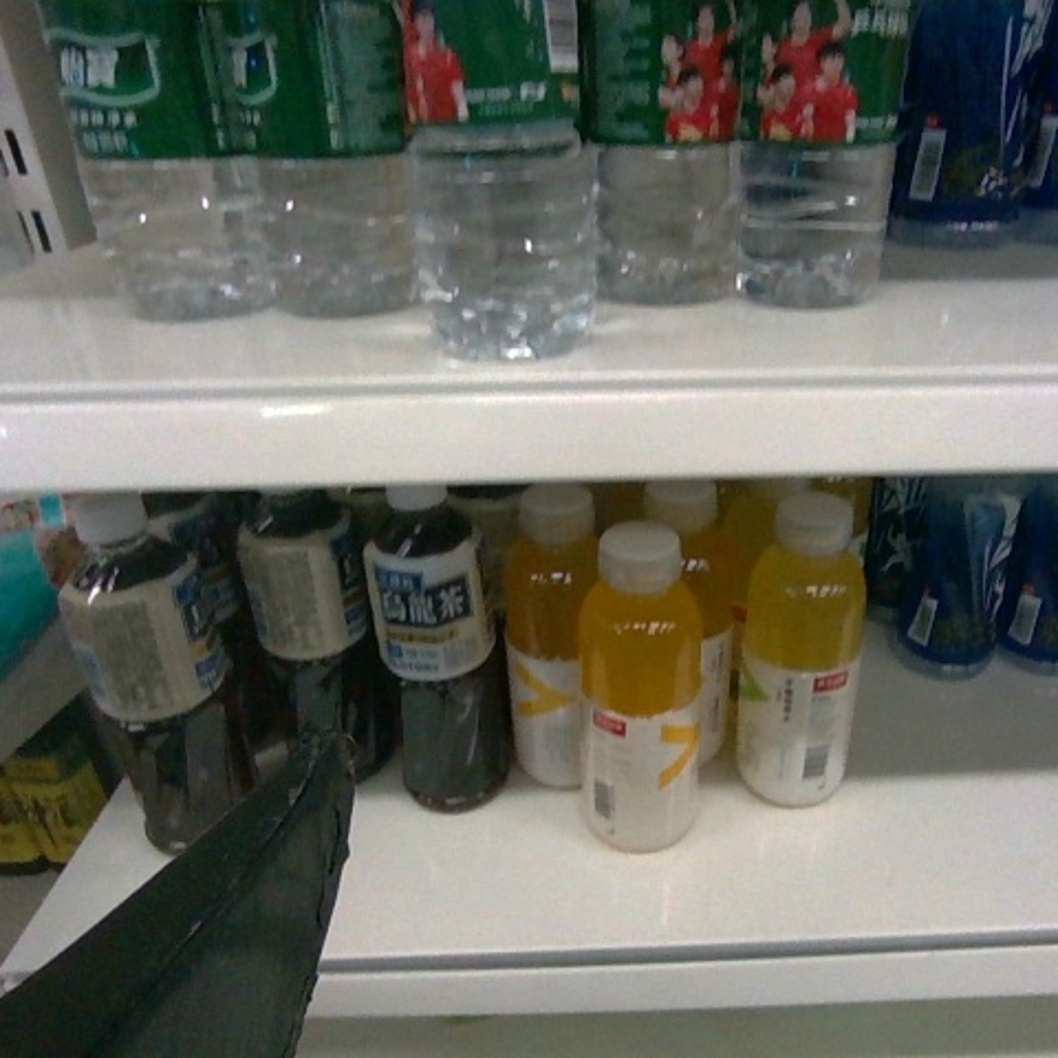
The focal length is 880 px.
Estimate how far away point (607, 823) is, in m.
0.476
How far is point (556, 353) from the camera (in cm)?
30.8
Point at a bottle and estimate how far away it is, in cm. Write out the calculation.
Location: (640, 622)
Endpoints: (583, 687), (699, 687)
Span in pixels = 699 - 583 = 116 px
Real span ~ 5.9 cm
Distance from the camera = focal length * real span / span in pixels = 880 * 5.9 / 116 = 44.8 cm
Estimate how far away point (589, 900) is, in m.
0.463
